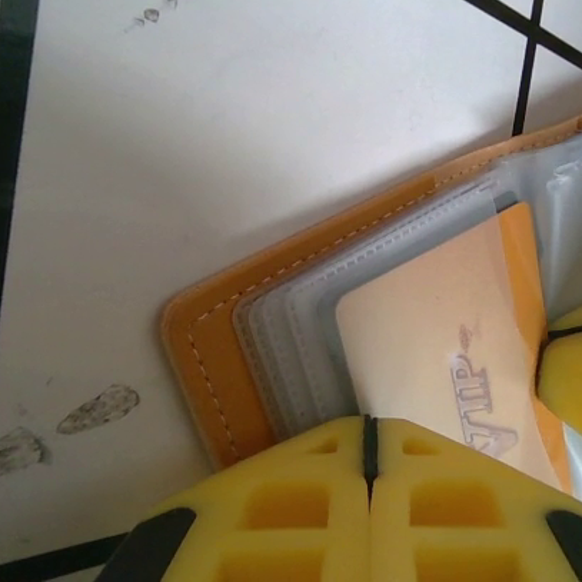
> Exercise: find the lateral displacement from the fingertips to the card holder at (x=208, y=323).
Left: 24 millimeters.
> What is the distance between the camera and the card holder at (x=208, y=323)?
82 millimeters.
